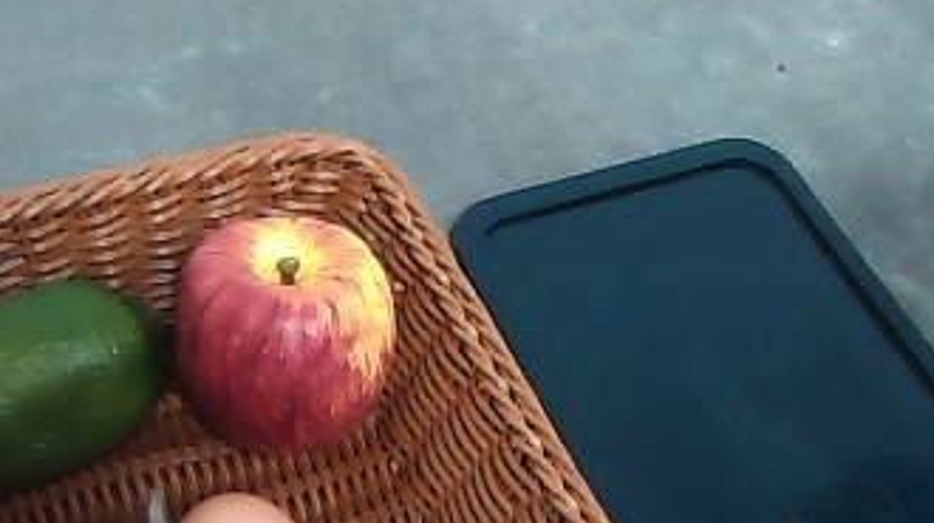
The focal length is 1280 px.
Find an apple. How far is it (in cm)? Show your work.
Pixel: (287, 312)
Endpoints: (285, 216), (285, 450)
Size in pixels = 450 - 216 = 234 px
Physical size ≈ 7.6 cm
Distance = focal length * physical size / size in pixels = 1280 * 7.6 / 234 = 41.6 cm
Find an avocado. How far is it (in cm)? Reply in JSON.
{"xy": [29, 388], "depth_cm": 38.0}
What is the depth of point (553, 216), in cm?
53.7
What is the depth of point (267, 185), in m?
0.453
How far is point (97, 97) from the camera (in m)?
0.543
